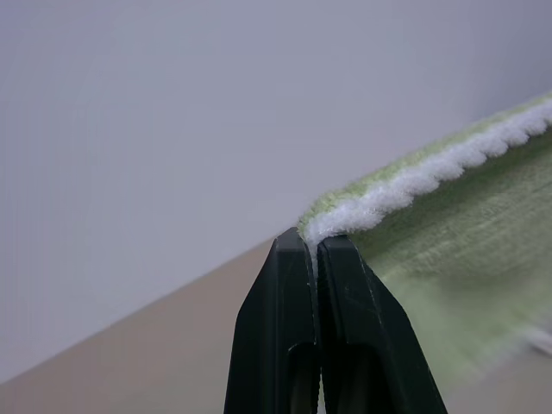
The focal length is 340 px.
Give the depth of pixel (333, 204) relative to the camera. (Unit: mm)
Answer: Roughly 90 millimeters from the viewpoint.
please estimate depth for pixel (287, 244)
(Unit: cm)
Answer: I'd estimate 8.0 centimeters.
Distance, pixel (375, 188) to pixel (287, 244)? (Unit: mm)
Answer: Close to 30 millimeters.
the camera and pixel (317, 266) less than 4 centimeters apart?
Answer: No.
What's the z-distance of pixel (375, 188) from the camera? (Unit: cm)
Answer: That's 9.2 centimeters.
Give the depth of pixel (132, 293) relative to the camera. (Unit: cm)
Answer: 54.8 centimeters from the camera.
